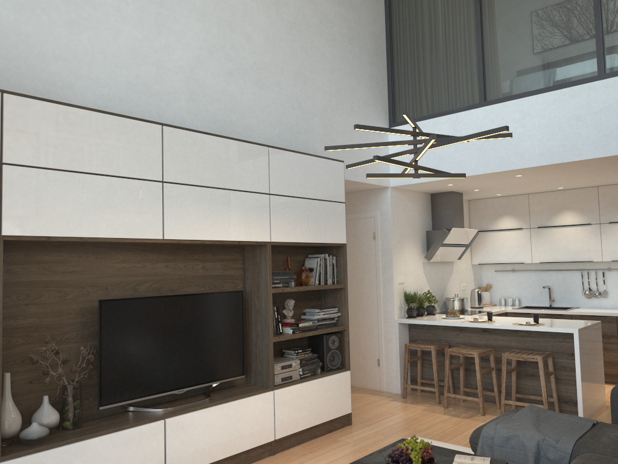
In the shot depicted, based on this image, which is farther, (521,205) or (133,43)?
(521,205)

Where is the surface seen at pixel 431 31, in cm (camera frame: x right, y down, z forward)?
(139, -228, 608)

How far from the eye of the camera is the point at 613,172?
18.7 ft

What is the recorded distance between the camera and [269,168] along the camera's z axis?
4.40 meters

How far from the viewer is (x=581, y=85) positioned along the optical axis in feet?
16.3

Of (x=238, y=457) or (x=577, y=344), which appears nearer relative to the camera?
(x=238, y=457)

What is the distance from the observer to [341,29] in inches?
229

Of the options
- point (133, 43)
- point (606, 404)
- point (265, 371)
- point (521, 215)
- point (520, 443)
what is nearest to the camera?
point (520, 443)

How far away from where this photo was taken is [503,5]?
553cm

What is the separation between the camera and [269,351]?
14.1 feet

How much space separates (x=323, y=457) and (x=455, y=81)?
4.09m

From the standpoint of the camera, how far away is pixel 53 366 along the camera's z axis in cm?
334

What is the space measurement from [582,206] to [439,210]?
1.81m

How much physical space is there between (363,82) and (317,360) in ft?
10.4

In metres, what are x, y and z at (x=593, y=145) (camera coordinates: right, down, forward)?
(2.59, -0.78, 4.88)

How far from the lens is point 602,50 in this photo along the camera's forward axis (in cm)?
487

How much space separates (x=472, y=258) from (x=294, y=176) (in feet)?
13.7

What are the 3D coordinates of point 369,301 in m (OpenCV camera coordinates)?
(0.73, 0.84, 6.48)

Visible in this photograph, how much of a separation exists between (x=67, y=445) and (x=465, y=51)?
5.19 meters

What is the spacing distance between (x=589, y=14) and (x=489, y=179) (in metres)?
1.85

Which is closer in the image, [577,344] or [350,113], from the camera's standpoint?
[577,344]

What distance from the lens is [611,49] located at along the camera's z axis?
484 centimetres

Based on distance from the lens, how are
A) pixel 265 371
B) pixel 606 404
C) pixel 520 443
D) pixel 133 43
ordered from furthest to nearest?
pixel 606 404 → pixel 265 371 → pixel 133 43 → pixel 520 443
